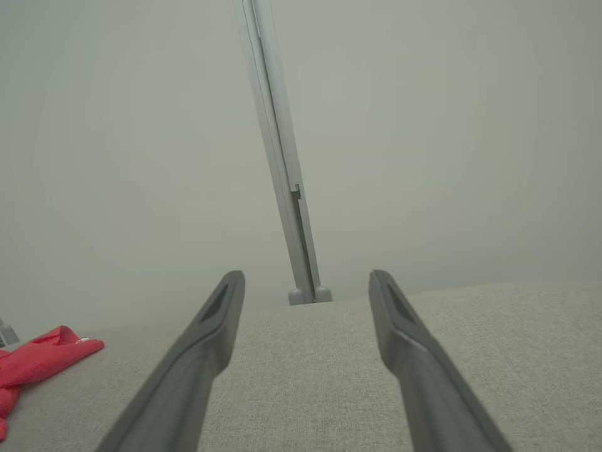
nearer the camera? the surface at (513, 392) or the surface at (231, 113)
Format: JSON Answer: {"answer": "surface at (513, 392)"}
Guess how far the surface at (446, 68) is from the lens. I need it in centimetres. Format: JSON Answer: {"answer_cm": 60.8}
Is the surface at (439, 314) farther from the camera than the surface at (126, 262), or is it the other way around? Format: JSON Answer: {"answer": "surface at (126, 262)"}
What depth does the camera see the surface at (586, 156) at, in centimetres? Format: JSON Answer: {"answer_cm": 60.8}
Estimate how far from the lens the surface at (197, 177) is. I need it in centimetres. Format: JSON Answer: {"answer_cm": 72.7}
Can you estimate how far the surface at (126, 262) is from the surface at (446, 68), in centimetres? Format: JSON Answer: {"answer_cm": 86.3}
